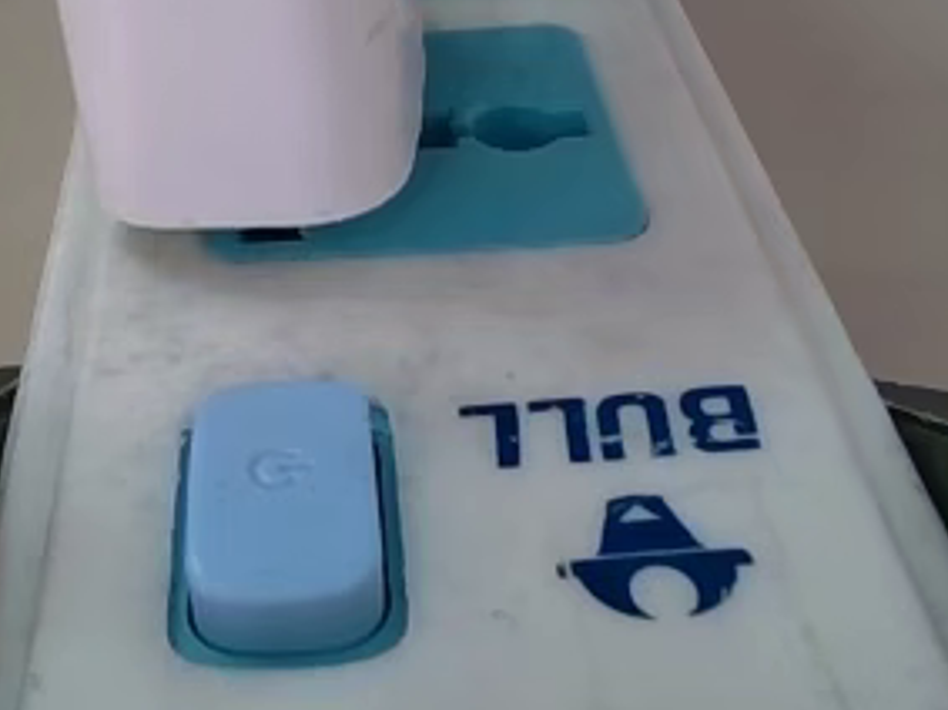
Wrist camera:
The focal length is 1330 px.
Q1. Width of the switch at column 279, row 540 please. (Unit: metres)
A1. It's about 0.011 m across.

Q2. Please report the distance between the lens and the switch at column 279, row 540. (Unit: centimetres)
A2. Somewhere near 7.1 cm.

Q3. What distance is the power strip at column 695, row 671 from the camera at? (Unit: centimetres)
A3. 6.8 cm or so.

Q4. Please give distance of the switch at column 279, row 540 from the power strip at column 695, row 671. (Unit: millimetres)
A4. Just about 22 mm.

